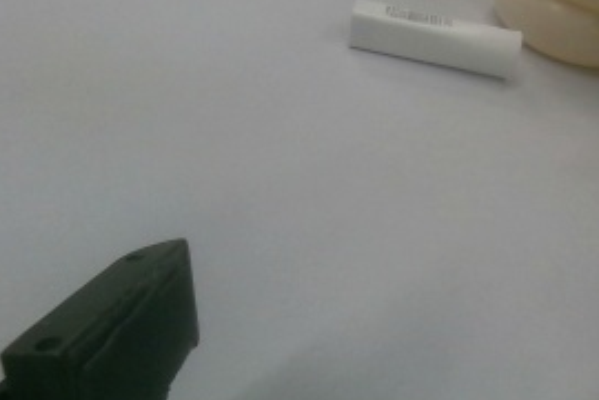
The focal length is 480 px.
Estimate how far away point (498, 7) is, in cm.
29.9
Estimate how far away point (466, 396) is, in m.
0.140
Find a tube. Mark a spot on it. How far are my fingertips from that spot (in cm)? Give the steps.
Where the fingertips would meet: at (403, 261), depth ≈ 11.4 cm
Tube: at (435, 36), depth ≈ 24.6 cm
Ahead = object depth - fingertip depth = 24.6 - 11.4 = 13.2 cm
Right of the fingertips ≈ 2.8 cm
Down from the fingertips ≈ -10.6 cm
Total distance = √(ahead² + right² + down²) = √(13.2² + 2.8² + (-10.6)²) = 17.2 cm
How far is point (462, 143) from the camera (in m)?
0.219
